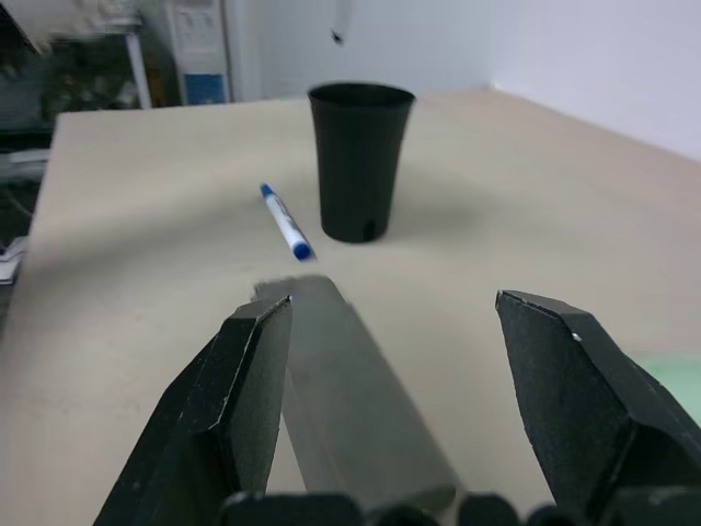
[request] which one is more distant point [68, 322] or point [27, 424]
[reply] point [68, 322]
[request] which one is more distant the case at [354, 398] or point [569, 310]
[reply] the case at [354, 398]
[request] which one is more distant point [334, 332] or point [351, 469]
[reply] point [334, 332]
